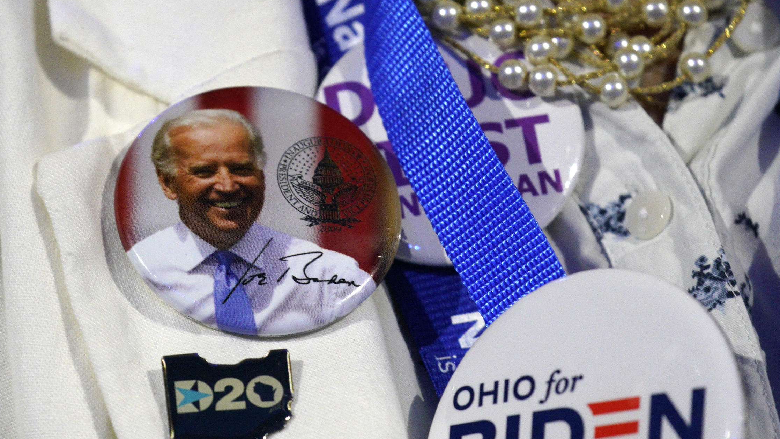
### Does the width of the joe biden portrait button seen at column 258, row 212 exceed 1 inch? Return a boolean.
true

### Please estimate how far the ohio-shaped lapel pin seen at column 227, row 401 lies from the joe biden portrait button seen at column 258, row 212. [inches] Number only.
1.5

